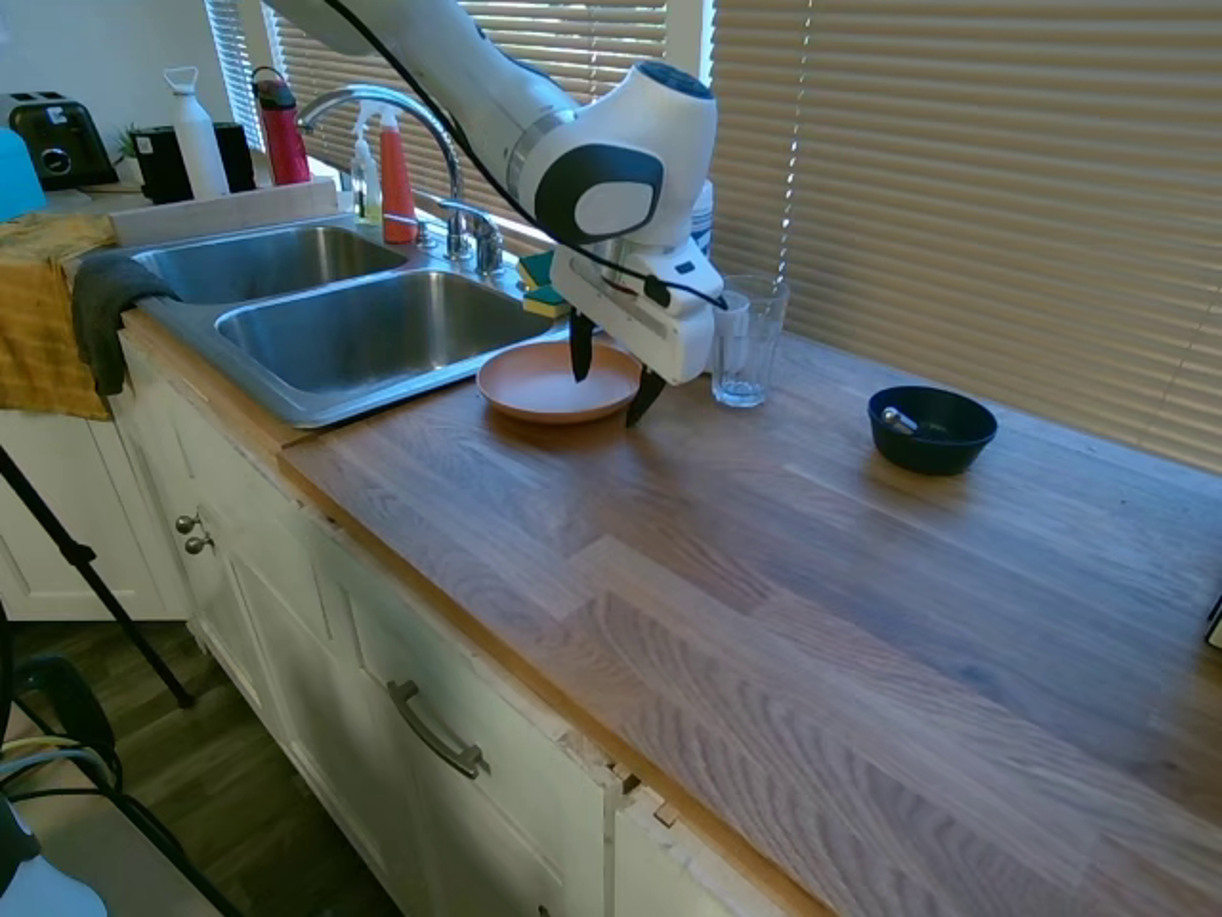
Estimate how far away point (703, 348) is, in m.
0.69
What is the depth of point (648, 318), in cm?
70.5
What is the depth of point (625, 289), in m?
0.70
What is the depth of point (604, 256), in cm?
67.4
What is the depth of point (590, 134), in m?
0.55
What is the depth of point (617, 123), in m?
0.56
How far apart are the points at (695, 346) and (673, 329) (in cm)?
2.6
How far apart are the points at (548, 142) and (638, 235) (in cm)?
12.1
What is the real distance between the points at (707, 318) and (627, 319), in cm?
8.5
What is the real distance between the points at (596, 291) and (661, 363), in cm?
10.2
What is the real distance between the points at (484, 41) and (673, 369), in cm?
31.0
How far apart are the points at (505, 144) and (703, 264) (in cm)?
20.3
